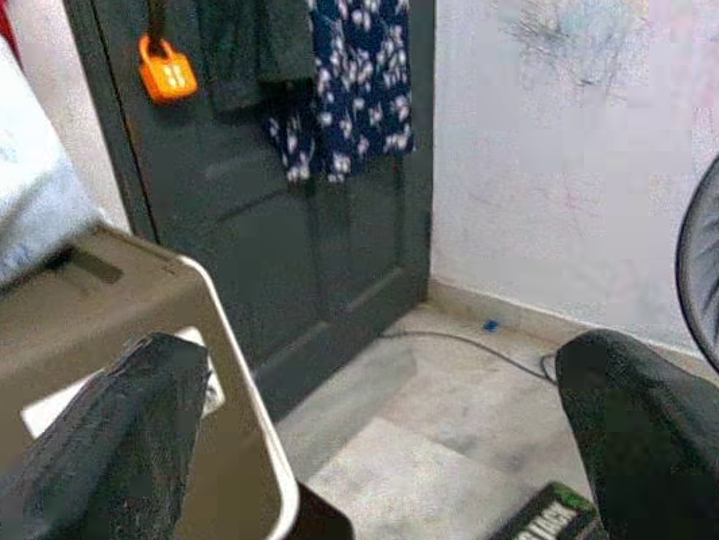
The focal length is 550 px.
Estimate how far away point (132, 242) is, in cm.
35.5
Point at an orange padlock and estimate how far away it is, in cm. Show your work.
Pixel: (167, 74)
Edges: (140, 75), (186, 58)
Span in pixels = sqrt((186 - 140)^2 + (75 - 58)^2) = 49 px
Physical span ≈ 6.3 cm
Depth = focal length * physical span / span in pixels = 550 * 6.3 / 49 = 70.7 cm
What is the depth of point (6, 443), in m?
0.249
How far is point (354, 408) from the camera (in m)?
1.172
